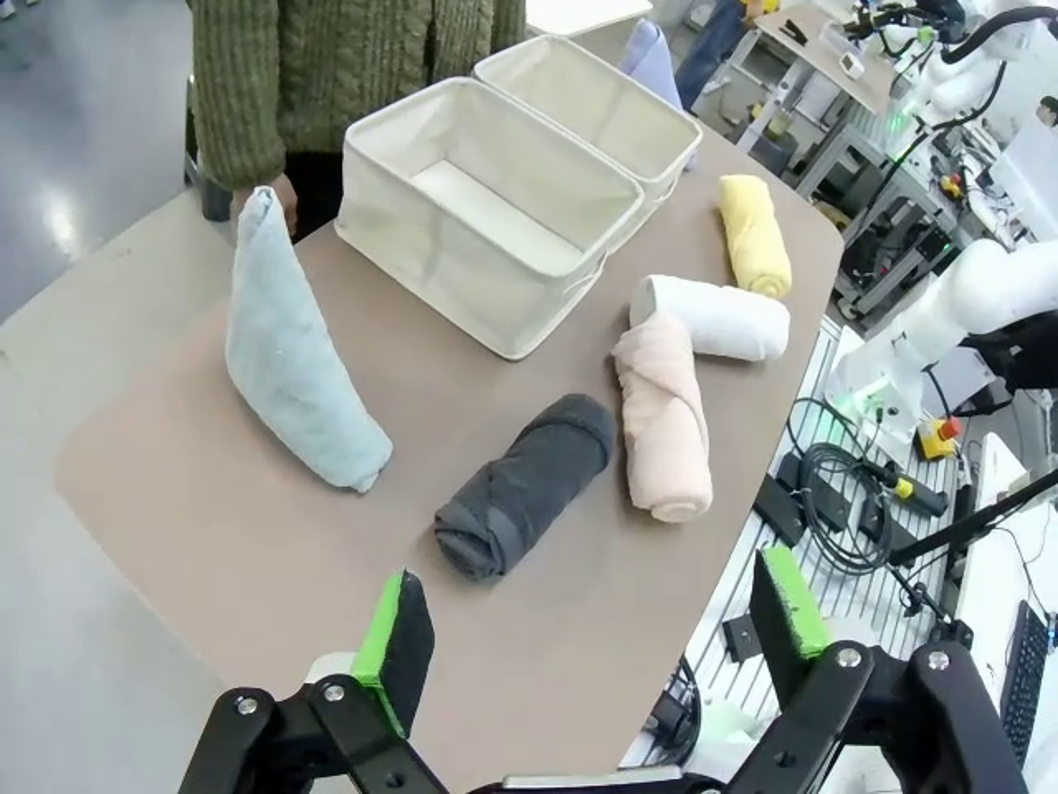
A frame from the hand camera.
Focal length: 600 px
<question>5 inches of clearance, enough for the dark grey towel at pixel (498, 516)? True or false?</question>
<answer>True.</answer>
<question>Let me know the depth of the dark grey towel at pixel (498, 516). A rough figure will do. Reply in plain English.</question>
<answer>The camera is separated from the dark grey towel at pixel (498, 516) by 19 inches.</answer>
